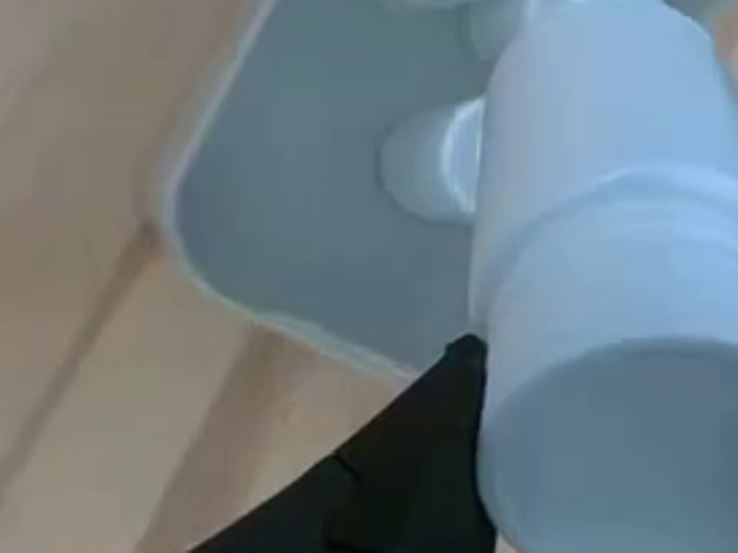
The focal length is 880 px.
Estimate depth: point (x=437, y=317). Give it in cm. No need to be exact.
32 centimetres from the camera.
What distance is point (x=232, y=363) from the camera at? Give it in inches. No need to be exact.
Roughly 12 inches.
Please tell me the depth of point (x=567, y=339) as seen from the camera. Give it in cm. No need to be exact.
About 8 centimetres.
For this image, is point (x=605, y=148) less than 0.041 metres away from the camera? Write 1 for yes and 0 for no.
0
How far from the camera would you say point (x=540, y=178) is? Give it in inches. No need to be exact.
4 inches from the camera.
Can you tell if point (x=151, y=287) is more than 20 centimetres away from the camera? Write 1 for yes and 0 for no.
1
